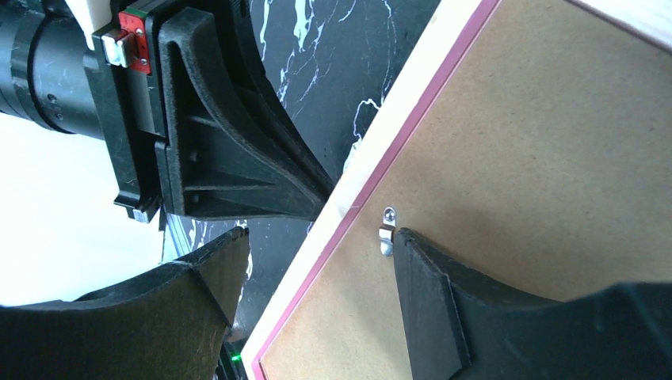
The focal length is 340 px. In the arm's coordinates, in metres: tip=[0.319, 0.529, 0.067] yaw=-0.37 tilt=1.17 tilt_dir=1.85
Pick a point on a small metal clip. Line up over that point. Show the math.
Small metal clip: at (386, 233)
Where the gripper would land: (374, 227)
Error right in the picture ≈ 0.008 m
Error up in the picture ≈ -0.002 m
Picture right, in the arm's axes = (cos(yaw), sin(yaw)) = (cos(-0.37), sin(-0.37)) = (0.932, -0.362)
Picture up, in the arm's axes = (-sin(yaw), cos(yaw)) = (0.362, 0.932)
Move = error right × picture right + error up × picture up = 0.008 × (0.932, -0.362) + (-0.002) × (0.362, 0.932) = (0.007, -0.005) m
Target = tip + move = (0.319, 0.529) + (0.007, -0.005) = (0.326, 0.524) m
Distance to move = √(0.007² + (-0.005)²) = 0.009 m
Already lined up (within 0.02 m)? 0.009 < 0.02, so yes
